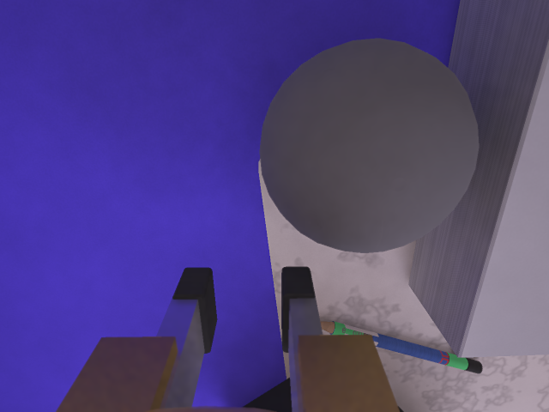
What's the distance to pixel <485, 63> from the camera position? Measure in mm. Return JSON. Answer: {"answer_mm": 105}
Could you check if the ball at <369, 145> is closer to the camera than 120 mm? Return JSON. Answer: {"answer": true}
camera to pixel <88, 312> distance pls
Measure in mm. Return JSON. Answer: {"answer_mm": 170}
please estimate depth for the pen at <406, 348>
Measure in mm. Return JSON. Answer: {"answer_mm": 177}
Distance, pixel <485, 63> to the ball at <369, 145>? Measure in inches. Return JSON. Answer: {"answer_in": 2.6}
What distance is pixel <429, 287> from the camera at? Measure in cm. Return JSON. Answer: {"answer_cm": 14.5}
